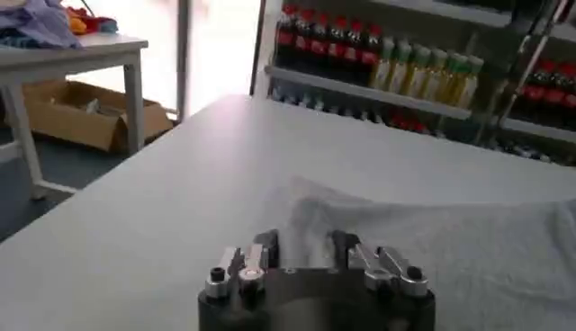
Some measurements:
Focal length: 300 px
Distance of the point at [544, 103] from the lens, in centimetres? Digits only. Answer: 121.3
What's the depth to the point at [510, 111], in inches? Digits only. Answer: 48.9
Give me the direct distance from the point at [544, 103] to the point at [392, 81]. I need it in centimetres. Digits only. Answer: 62.5
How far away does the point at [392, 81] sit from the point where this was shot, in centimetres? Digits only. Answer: 123.7
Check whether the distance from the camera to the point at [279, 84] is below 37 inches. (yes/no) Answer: no
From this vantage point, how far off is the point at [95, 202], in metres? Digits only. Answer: 0.232
